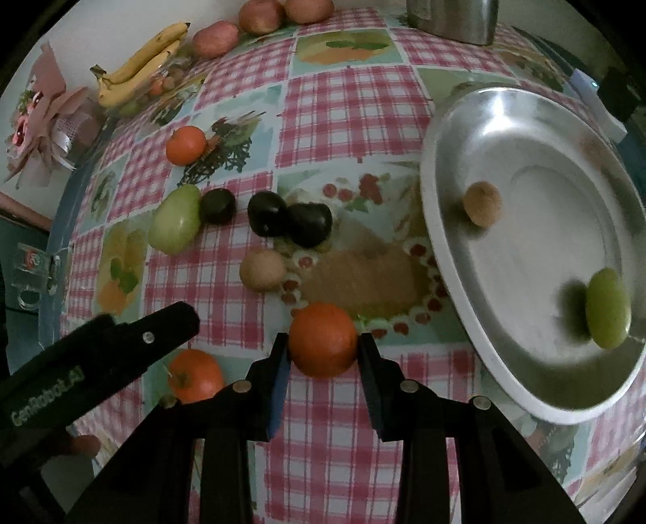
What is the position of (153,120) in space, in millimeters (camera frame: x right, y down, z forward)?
(-244, -227, 243)

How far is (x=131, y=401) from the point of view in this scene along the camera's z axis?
0.156 meters

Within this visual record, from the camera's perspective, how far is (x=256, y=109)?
0.188 metres

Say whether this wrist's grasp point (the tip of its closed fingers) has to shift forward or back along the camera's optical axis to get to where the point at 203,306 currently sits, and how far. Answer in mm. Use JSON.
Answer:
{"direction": "forward", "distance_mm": 28}

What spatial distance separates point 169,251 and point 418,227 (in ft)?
0.543

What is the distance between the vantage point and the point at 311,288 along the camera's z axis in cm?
14.3

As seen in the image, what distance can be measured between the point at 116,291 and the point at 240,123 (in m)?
0.208

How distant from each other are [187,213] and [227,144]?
8.6cm

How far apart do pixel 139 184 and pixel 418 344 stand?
1.028 feet

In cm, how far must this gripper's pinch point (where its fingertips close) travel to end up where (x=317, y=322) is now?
2.9

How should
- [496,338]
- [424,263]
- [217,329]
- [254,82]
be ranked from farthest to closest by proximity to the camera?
1. [254,82]
2. [217,329]
3. [424,263]
4. [496,338]

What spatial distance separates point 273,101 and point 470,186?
186 millimetres

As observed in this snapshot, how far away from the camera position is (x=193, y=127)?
0.170 meters

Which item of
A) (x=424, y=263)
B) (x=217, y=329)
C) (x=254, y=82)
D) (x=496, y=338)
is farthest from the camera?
(x=254, y=82)

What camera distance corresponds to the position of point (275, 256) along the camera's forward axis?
133mm

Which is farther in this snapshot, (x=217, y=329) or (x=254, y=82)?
(x=254, y=82)

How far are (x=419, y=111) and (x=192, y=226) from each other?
0.189m

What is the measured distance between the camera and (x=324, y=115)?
16.6 cm

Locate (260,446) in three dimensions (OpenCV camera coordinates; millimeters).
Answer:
(-39, 107, 126)

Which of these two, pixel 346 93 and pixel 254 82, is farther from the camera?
pixel 254 82

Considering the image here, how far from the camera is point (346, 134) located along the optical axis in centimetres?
15.8

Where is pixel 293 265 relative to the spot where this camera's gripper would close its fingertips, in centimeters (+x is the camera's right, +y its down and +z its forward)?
(-1.8, -4.4, 1.9)

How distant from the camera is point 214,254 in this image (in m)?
0.164

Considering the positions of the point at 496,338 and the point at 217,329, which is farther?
the point at 217,329

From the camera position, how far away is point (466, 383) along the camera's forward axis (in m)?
0.110

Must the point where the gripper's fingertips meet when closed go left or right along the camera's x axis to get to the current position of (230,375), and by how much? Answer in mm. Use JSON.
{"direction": "left", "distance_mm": 60}

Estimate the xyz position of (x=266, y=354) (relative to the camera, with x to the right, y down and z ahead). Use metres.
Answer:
(-0.033, 0.046, 0.141)
